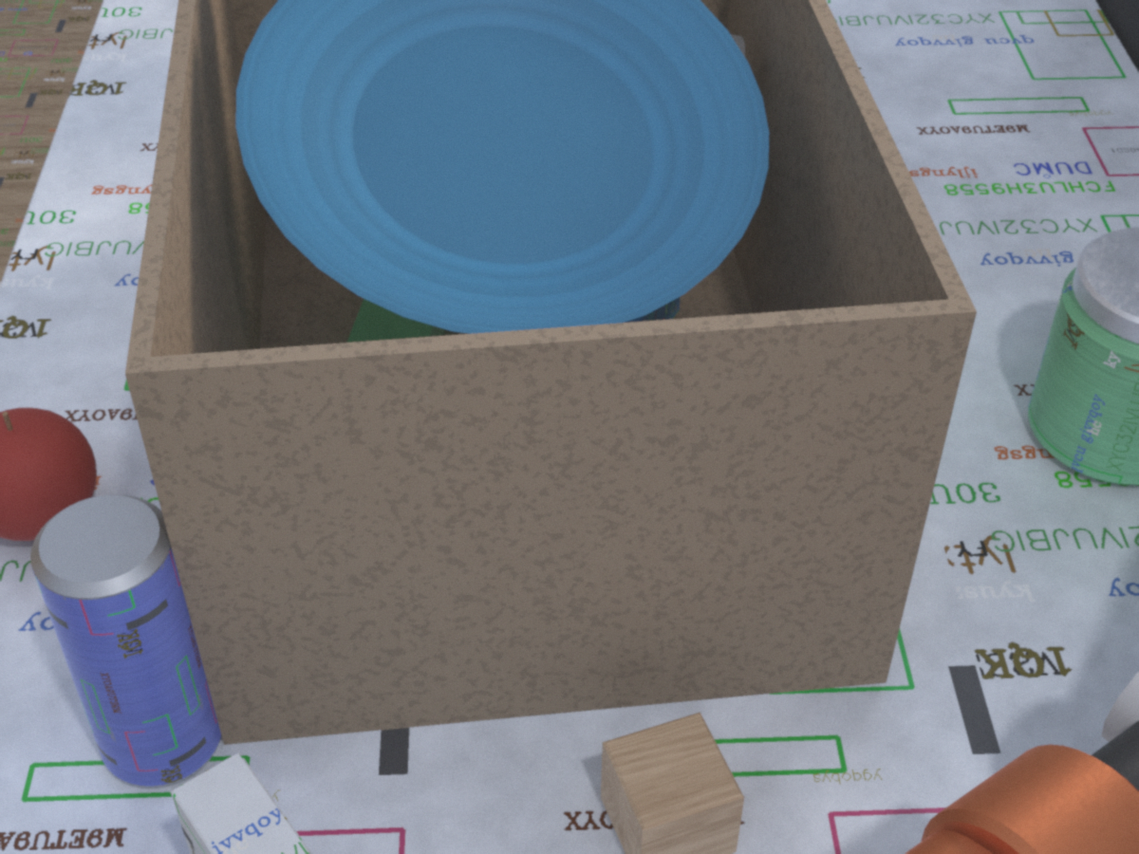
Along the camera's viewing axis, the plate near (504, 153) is 694 millimetres out.
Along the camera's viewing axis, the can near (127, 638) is 583 millimetres out.
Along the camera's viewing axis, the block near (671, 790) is 605 millimetres out.
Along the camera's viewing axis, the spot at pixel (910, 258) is 590 millimetres out.
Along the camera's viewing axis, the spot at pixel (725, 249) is 659 millimetres out.
